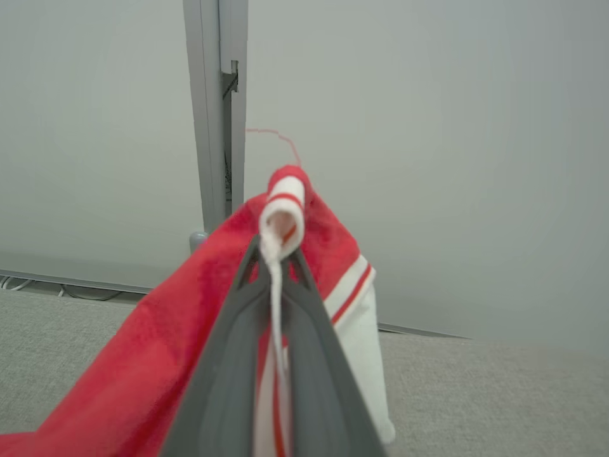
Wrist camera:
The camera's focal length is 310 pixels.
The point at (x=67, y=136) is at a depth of 381 millimeters.
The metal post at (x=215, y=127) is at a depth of 384 millimeters.
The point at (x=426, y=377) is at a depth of 256 millimeters.
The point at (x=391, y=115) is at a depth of 364 millimeters.
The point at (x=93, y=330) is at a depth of 240 millimeters.
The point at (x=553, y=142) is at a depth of 378 millimeters.
